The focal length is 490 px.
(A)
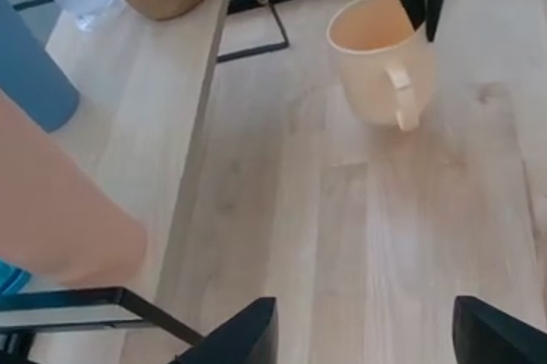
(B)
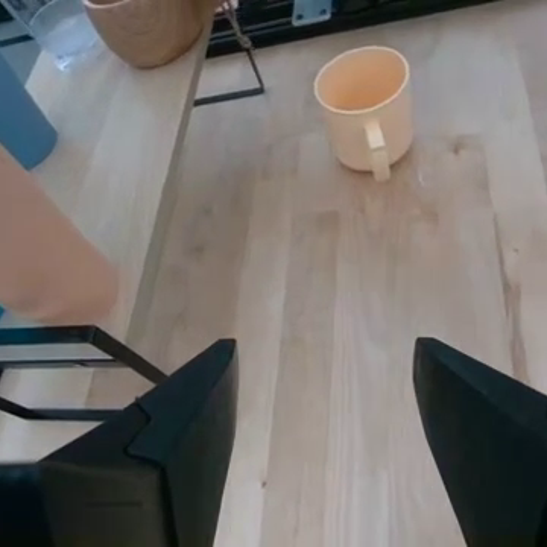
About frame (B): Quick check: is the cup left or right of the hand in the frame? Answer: right
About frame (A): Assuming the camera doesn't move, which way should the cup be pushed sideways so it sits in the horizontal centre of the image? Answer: left
